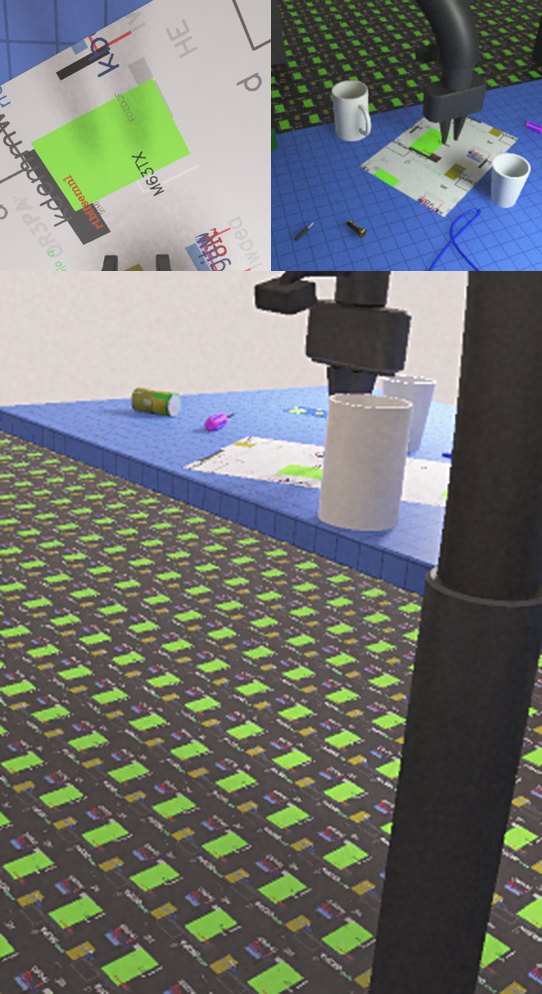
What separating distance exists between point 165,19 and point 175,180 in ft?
0.321

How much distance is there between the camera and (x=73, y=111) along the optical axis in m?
0.172

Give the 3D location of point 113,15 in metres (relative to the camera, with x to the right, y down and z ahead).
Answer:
(-0.012, -0.067, 0.159)

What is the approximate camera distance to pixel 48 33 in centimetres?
16.1

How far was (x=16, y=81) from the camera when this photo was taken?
0.551ft

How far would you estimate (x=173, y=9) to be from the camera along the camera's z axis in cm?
15.8

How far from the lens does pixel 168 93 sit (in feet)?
0.555

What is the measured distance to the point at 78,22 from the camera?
0.524ft

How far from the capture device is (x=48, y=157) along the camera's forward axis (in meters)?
0.180

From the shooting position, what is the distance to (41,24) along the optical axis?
0.160 meters

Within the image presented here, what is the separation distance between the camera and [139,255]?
0.198 meters

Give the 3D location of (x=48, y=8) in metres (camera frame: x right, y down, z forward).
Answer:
(-0.048, -0.070, 0.158)

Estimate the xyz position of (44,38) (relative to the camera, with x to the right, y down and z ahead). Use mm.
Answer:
(-51, -55, 162)

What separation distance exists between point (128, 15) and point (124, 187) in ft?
0.342
